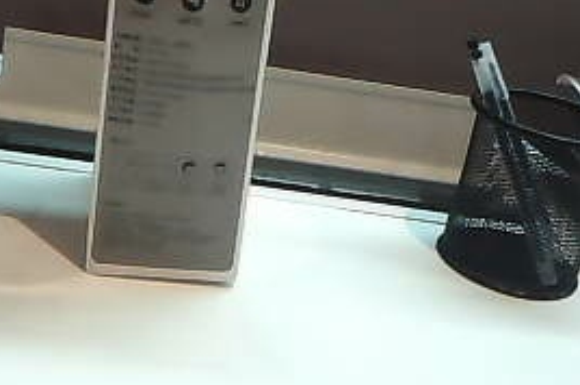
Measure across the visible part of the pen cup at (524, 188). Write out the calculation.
Real size ~ 12.6 cm
Opposite edges: (487, 287), (560, 97)
Apparent size = sqrt((560 - 487)**2 + (287 - 97)**2) = 204 px
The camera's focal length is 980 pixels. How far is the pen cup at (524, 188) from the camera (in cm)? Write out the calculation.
Depth = focal length * real size / apparent size = 980 * 12.6 / 204 = 60.5 cm
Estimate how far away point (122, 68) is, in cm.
46.9
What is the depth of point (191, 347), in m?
0.457
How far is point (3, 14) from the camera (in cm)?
72.7
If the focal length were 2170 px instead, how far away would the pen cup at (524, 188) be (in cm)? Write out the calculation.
Depth = focal length * real size / apparent size = 2170 * 12.6 / 204 = 134.0 cm
